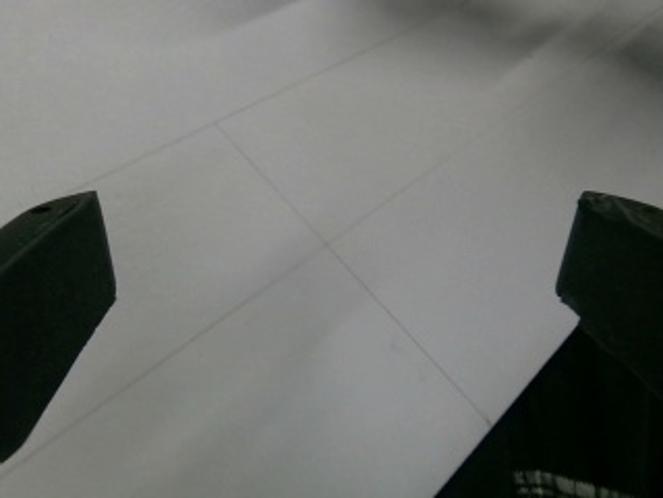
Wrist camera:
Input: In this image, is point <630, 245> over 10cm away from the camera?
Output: no
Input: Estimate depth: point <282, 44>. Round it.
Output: approximately 28cm
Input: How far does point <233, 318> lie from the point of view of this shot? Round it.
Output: approximately 19cm
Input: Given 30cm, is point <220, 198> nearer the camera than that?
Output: yes
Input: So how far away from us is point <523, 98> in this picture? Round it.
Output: approximately 31cm
